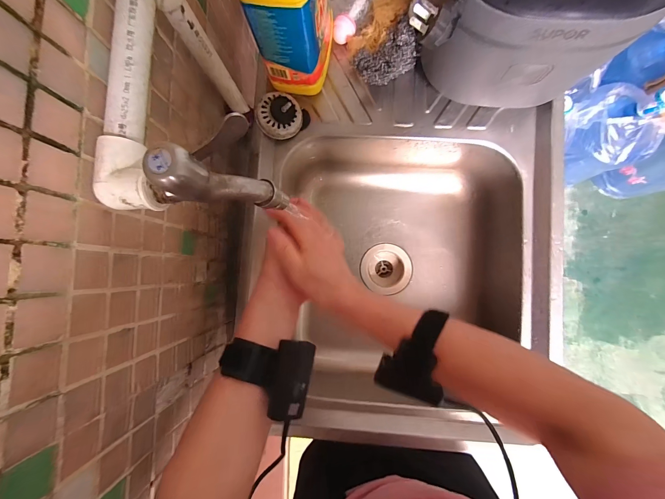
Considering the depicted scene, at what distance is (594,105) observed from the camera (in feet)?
2.682

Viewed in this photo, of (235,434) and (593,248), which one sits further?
(593,248)

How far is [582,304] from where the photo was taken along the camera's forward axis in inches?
45.40

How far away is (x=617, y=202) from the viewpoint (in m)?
1.160

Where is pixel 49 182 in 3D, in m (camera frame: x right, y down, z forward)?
(-0.180, -0.043, 0.180)

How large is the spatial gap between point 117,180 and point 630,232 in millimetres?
2006

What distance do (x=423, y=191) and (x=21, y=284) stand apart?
23.38 inches

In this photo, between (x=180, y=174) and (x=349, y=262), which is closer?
(x=180, y=174)

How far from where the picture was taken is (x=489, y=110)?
469 millimetres

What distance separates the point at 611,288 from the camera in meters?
1.181

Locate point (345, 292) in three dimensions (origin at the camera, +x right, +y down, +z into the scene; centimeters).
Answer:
(1.3, 4.5, 29.8)

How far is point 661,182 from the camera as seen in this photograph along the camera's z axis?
3.316ft

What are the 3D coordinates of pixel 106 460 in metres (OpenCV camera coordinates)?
(-0.177, 0.165, 0.222)

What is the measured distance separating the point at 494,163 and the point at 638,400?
131.9 cm

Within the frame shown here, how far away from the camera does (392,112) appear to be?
47.7 centimetres

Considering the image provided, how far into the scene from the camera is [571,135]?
855 mm

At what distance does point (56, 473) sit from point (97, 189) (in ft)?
0.620

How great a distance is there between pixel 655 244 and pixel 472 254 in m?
1.277

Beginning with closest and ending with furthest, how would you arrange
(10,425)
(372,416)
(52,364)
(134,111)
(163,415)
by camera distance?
(10,425)
(52,364)
(134,111)
(163,415)
(372,416)

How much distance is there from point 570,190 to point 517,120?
3.243 ft

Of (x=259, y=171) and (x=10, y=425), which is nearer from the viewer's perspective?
(x=10, y=425)

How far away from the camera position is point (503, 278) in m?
0.533

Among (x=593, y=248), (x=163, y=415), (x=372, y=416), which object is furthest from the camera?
(x=593, y=248)
